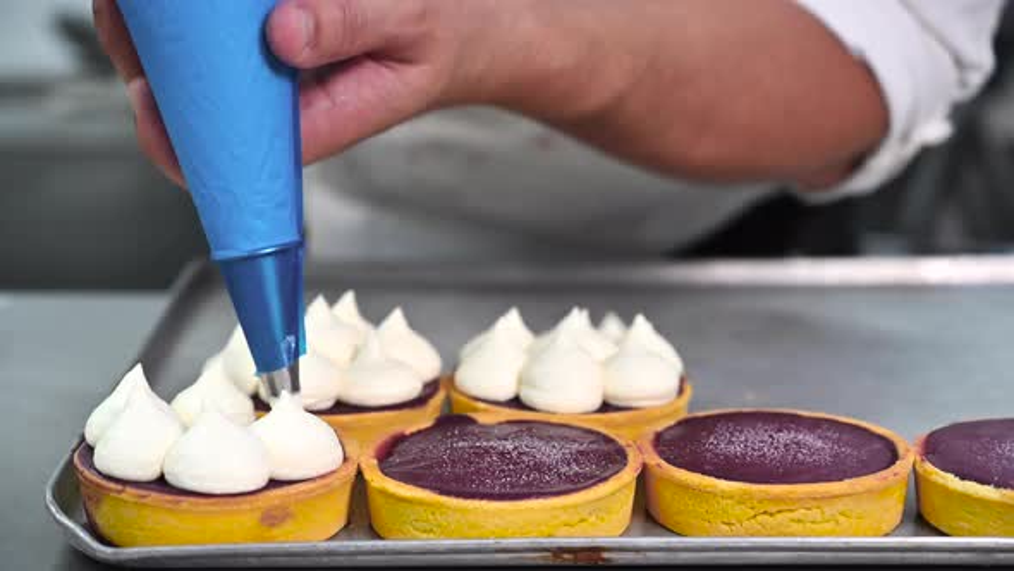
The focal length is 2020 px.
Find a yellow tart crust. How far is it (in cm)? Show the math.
Pixel: (219, 511)
Edges: (88, 515), (346, 508)
Size in pixels = sqrt((346 - 88)^2 + (515 - 508)^2) = 258 px
Physical size ≈ 7.3 cm
Distance = focal length * physical size / size in pixels = 2020 * 7.3 / 258 = 57.2 cm
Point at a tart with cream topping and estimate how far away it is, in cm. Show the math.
Pixel: (208, 470)
Edges: (74, 460), (353, 480)
Size in pixels = sqrt((353 - 74)^2 + (480 - 460)^2) = 280 px
Physical size ≈ 8.0 cm
Distance = focal length * physical size / size in pixels = 2020 * 8.0 / 280 = 57.7 cm
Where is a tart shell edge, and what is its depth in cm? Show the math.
Pixel: (500, 515)
Edges: (370, 504), (631, 504)
Size in pixels = 631 - 370 = 261 px
Physical size ≈ 7.5 cm
Distance = focal length * physical size / size in pixels = 2020 * 7.5 / 261 = 58.0 cm
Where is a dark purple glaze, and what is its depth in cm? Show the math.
Pixel: (502, 458)
Edges: (378, 458), (626, 460)
Size in pixels = sqrt((626 - 378)^2 + (460 - 458)^2) = 248 px
Physical size ≈ 7.4 cm
Distance = focal length * physical size / size in pixels = 2020 * 7.4 / 248 = 60.3 cm
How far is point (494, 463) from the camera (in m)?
0.600
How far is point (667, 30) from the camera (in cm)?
73.7
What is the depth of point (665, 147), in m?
0.782
